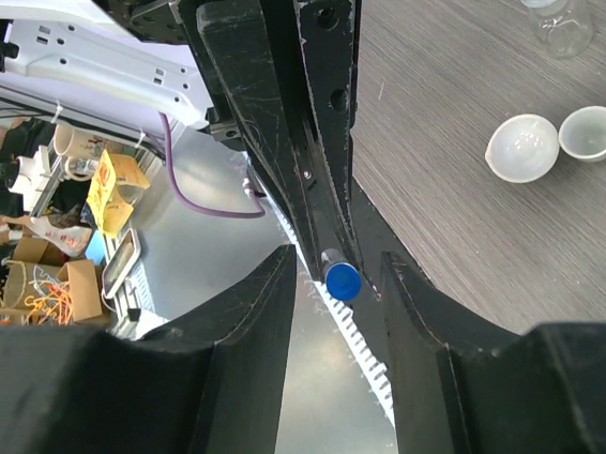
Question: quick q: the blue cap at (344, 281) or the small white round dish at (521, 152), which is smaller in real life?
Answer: The blue cap

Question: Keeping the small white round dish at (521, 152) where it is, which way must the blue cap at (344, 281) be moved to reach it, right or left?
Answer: Right

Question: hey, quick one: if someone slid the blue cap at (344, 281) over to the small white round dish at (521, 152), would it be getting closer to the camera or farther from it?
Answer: Farther

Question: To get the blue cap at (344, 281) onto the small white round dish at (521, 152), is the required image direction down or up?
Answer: Up

